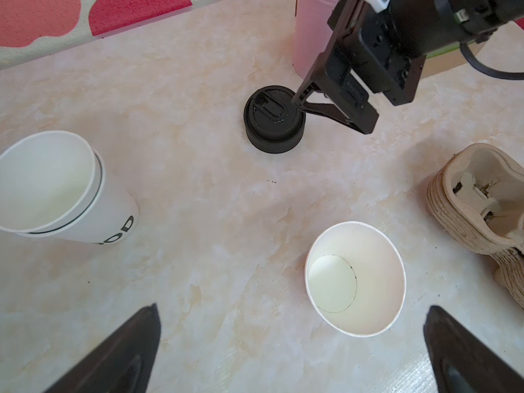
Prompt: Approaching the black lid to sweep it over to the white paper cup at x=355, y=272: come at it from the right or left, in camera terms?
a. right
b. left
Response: b.

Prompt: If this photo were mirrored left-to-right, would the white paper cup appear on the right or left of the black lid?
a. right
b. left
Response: b.

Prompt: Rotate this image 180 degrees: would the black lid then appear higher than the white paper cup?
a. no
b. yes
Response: a.

